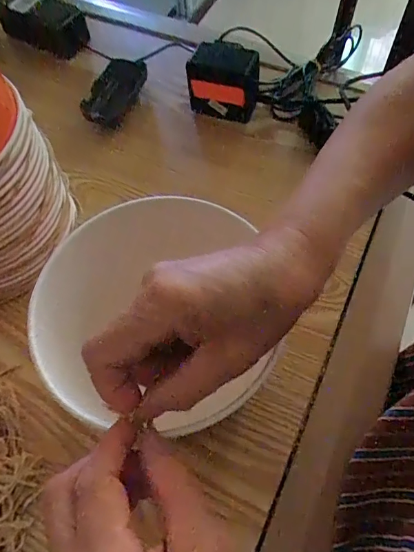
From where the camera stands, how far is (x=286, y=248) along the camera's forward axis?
0.723 ft

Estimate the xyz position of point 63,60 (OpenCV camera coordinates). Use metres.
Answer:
(-0.207, -0.312, 0.622)

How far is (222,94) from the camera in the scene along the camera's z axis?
50.7 centimetres

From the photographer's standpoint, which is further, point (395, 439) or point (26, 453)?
point (26, 453)

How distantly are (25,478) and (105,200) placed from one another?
0.921 feet

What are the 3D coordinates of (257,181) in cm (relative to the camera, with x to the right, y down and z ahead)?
(6.0, -11.3, 50.8)

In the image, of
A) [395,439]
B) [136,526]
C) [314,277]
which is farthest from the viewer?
[395,439]

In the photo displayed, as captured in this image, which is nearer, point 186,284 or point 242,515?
point 186,284

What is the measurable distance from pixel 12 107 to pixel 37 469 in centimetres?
29.0

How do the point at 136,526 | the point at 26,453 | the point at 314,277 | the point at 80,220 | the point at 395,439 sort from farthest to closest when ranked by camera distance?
the point at 80,220 → the point at 26,453 → the point at 395,439 → the point at 314,277 → the point at 136,526

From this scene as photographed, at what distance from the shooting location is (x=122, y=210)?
0.31 meters

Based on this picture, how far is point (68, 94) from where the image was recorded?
65.6 cm

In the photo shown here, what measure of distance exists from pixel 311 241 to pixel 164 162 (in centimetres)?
34.5

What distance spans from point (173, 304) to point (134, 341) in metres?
0.03

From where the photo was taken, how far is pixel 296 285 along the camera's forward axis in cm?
21.9

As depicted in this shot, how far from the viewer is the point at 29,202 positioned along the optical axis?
371 mm

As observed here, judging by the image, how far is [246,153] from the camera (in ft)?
1.68

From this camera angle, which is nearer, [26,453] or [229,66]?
[26,453]

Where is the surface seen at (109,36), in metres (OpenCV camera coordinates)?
(-0.150, -0.370, 0.663)

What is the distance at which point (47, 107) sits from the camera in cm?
68.8

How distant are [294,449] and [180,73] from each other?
46.4 centimetres

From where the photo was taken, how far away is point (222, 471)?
1.145ft

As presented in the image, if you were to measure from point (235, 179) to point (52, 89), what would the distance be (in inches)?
13.87
